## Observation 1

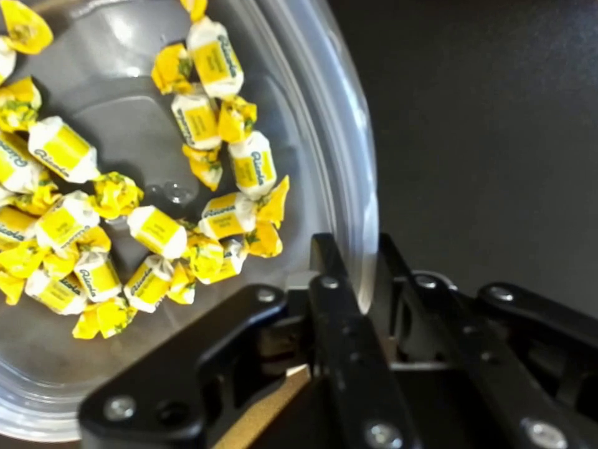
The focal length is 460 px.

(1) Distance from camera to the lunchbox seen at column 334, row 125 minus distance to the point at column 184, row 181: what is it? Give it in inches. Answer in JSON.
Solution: {"answer_in": -1.5}
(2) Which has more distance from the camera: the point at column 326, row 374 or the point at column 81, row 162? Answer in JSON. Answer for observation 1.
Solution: {"answer": "point at column 81, row 162"}
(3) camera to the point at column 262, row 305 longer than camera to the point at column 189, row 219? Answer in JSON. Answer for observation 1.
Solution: {"answer": false}
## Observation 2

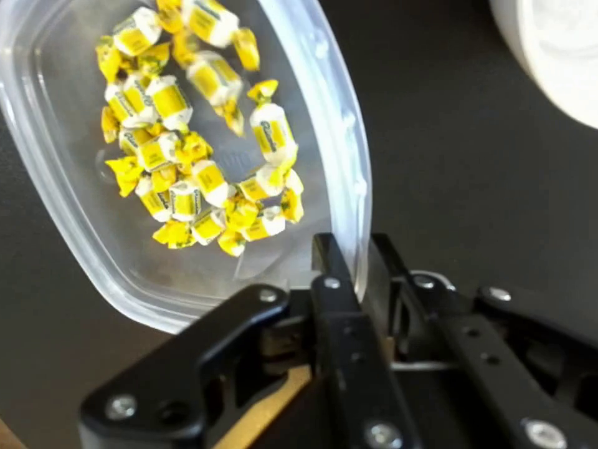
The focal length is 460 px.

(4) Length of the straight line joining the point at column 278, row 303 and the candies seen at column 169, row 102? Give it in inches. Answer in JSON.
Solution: {"answer_in": 5.0}
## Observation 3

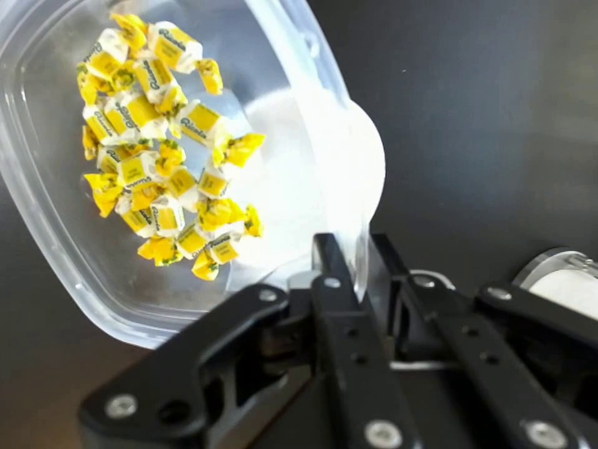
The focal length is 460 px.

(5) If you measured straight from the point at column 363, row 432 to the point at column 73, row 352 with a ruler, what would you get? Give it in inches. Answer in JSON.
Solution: {"answer_in": 16.7}
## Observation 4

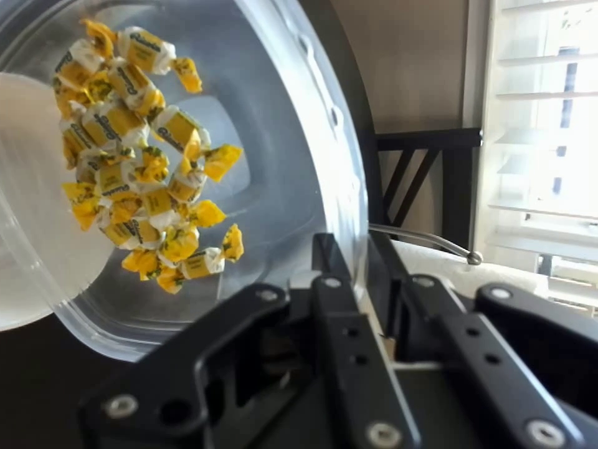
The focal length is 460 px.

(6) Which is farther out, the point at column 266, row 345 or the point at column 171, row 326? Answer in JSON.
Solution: {"answer": "point at column 171, row 326"}
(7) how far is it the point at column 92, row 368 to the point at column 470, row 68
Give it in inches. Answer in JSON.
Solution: {"answer_in": 26.9}
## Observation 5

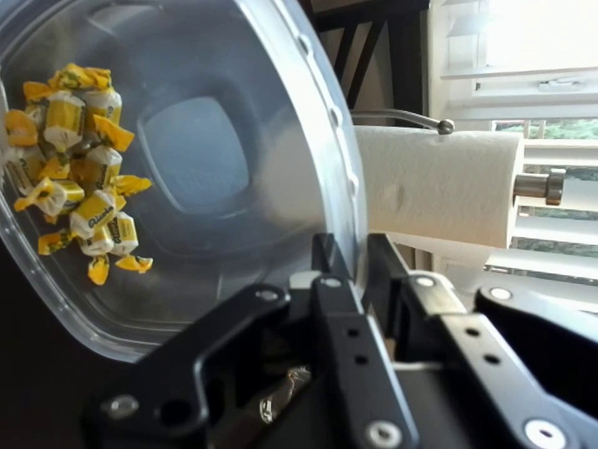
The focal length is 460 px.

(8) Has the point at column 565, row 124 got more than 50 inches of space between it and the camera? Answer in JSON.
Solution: {"answer": false}
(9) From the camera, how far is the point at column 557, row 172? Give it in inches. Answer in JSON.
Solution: {"answer_in": 18.7}
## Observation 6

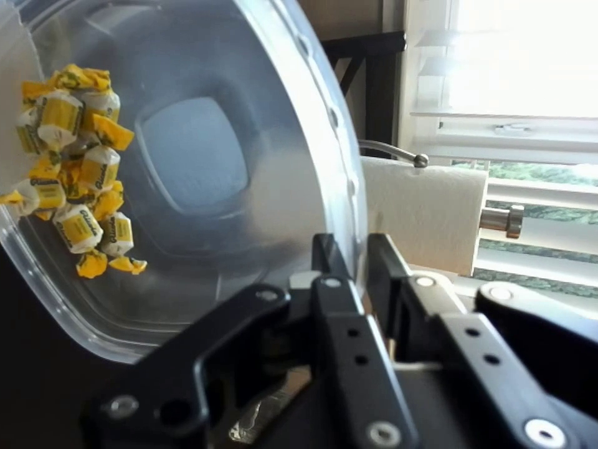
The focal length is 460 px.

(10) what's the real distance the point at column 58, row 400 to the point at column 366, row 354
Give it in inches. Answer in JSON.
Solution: {"answer_in": 14.5}
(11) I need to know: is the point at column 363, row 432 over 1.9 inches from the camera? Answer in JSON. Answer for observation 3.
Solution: {"answer": true}
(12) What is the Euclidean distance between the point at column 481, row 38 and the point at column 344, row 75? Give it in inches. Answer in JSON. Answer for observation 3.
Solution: {"answer_in": 6.4}
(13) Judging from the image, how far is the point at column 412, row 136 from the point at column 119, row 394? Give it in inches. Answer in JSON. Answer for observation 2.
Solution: {"answer_in": 9.6}
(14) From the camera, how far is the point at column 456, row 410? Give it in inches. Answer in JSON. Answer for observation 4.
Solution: {"answer_in": 3.4}
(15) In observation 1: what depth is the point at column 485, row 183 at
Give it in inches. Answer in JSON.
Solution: {"answer_in": 8.7}
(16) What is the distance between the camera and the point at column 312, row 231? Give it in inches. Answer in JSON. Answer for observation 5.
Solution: {"answer_in": 7.9}
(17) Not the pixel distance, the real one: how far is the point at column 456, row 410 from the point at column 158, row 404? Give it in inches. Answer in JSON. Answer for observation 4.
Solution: {"answer_in": 2.2}
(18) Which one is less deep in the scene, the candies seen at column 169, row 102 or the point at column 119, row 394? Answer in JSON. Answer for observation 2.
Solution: {"answer": "point at column 119, row 394"}
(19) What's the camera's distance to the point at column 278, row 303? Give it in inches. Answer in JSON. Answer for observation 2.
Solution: {"answer_in": 4.7}
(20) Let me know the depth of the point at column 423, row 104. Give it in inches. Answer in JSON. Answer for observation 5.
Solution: {"answer_in": 30.3}
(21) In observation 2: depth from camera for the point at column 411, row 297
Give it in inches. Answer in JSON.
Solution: {"answer_in": 4.9}
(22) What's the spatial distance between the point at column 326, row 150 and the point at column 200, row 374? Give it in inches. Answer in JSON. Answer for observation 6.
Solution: {"answer_in": 3.7}
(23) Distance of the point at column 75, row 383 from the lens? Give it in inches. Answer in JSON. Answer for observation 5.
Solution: {"answer_in": 14.7}
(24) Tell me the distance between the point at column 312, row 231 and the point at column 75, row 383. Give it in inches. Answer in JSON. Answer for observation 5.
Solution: {"answer_in": 11.4}
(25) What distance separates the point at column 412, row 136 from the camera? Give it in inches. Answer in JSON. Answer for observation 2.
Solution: {"answer_in": 11.4}
